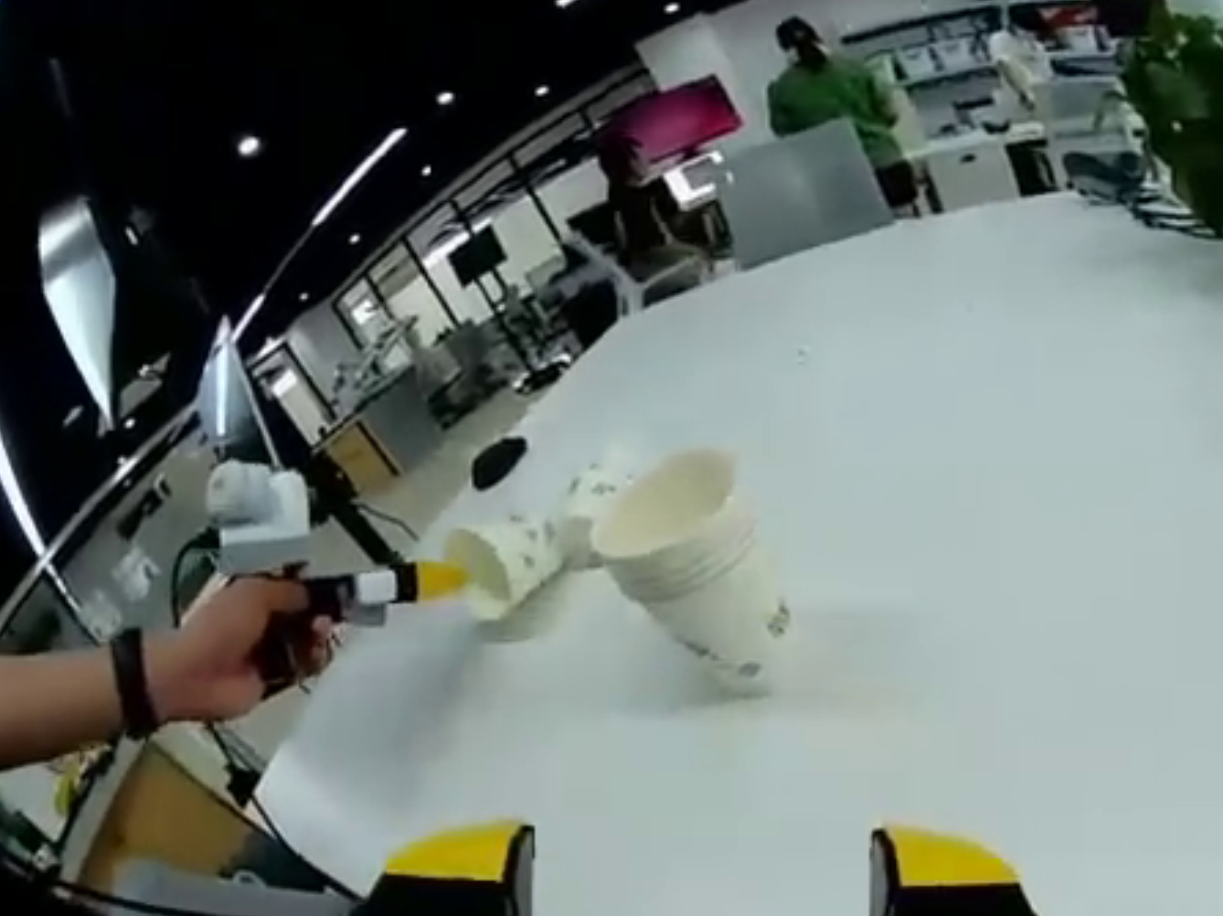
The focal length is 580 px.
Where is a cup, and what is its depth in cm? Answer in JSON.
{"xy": [678, 547], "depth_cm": 22.0}
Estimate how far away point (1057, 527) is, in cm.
27.2
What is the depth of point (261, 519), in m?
0.290
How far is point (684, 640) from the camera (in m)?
0.261
